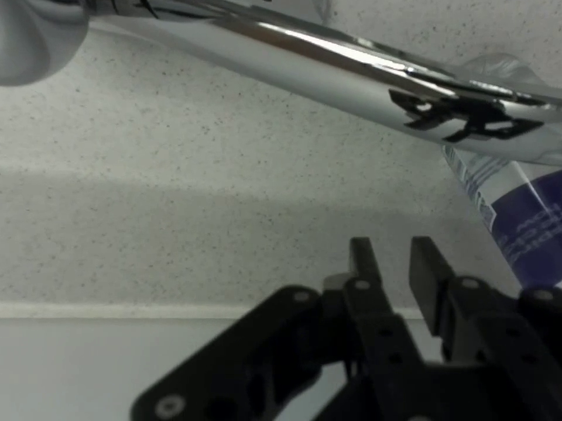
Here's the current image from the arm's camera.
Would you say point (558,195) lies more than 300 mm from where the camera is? nope
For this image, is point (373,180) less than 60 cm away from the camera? yep
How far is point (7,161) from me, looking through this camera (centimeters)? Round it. 28 cm
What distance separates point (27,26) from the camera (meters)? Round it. 0.13 m
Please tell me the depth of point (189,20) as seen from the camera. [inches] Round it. 6 in
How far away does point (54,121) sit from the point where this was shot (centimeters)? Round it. 27 cm
